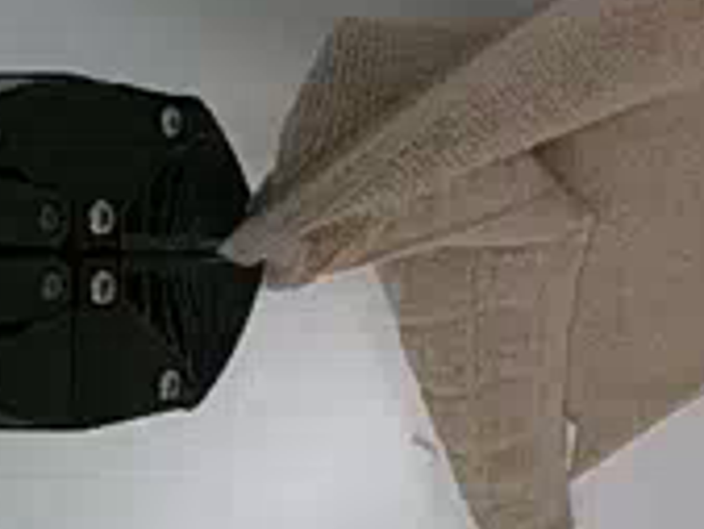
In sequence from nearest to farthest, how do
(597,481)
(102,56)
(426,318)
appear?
1. (102,56)
2. (426,318)
3. (597,481)

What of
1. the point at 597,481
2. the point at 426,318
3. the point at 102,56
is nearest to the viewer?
the point at 102,56

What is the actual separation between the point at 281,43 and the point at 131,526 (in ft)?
0.63

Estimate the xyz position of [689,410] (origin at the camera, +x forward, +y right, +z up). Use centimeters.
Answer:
(38.3, 14.9, -6.6)

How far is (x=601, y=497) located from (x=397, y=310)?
5.83 inches

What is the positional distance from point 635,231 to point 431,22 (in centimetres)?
11.4

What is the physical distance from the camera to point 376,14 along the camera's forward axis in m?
0.28

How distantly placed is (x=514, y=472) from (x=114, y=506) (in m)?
0.15

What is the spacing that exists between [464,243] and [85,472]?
0.521 feet

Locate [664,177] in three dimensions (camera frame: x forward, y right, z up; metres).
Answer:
(0.324, 0.116, 0.033)

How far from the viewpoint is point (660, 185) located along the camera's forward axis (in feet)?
1.07

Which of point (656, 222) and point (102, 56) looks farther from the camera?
point (656, 222)

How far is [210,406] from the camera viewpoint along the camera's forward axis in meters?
0.34

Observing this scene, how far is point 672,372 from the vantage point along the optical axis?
1.203 feet

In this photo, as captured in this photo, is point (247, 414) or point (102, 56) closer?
point (102, 56)

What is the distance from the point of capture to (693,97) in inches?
12.20

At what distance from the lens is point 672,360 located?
36.4 centimetres

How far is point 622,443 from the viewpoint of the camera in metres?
0.38

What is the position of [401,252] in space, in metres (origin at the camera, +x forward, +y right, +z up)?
(0.293, 0.017, 0.004)

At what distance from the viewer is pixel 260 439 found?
35.6 cm

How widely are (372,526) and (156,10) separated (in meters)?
0.22

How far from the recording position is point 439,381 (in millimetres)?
341
